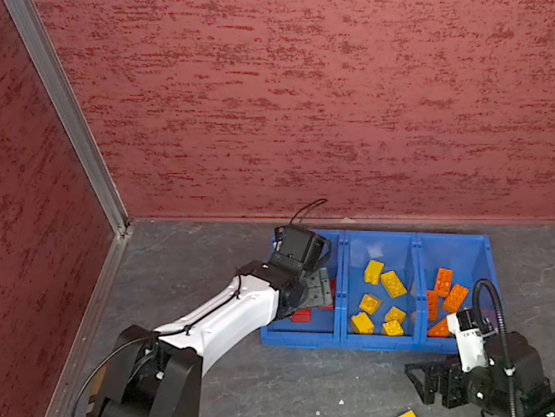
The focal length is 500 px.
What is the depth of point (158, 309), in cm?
108.3
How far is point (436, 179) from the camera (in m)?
1.166
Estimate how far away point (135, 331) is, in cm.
52.5
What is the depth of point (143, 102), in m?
1.019
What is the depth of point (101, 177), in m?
1.146
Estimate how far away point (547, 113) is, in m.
1.032
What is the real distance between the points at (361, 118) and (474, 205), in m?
0.378
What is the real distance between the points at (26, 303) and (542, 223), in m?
1.140
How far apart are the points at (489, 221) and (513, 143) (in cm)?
24.2
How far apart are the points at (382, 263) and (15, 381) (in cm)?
73.7
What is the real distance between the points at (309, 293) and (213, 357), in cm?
32.5
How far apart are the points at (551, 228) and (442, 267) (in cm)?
32.0
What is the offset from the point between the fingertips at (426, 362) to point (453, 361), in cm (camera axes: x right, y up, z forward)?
2.5, 1.8, -8.9
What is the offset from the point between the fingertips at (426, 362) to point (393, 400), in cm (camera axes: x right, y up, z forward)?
-4.6, -9.0, 9.8
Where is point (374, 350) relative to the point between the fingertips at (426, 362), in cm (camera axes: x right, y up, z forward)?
-7.8, -0.2, 14.8
